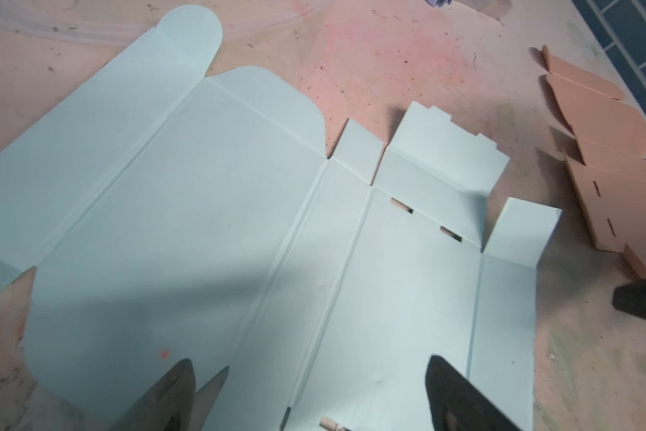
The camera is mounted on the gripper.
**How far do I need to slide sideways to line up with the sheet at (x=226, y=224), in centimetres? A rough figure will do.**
5 cm to the left.

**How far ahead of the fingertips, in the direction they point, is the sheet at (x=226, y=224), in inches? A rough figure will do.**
Around 3 in forward.

